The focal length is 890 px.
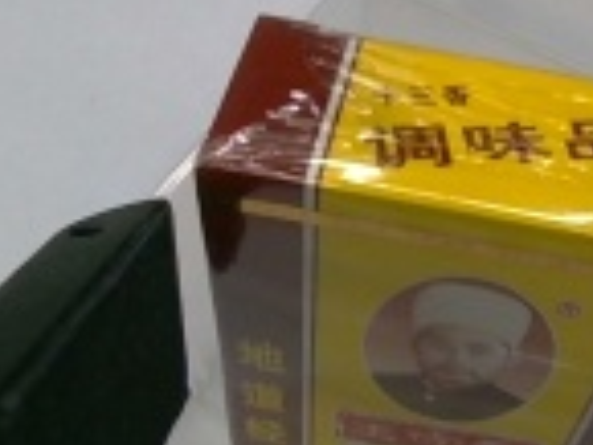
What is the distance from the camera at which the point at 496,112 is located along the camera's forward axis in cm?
9.3

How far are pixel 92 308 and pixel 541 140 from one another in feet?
0.154

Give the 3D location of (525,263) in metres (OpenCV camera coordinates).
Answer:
(0.024, 0.004, 0.090)

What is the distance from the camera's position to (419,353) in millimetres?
108

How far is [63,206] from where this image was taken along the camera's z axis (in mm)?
240

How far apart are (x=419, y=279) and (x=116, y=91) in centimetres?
17.8

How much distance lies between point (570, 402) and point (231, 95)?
5.7 centimetres

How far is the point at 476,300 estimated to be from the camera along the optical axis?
97mm

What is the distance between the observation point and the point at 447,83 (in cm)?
9.5

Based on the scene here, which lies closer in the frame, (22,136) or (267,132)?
(267,132)

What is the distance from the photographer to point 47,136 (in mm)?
250

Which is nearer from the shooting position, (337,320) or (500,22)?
(337,320)

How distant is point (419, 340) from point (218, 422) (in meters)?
0.115

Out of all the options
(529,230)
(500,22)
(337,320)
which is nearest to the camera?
(529,230)

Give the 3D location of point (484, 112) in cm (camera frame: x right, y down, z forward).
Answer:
(2.0, -1.2, 9.3)

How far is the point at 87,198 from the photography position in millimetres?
241

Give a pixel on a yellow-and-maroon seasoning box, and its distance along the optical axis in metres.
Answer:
(484, 324), 0.100 metres

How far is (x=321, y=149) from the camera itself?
9.1 centimetres
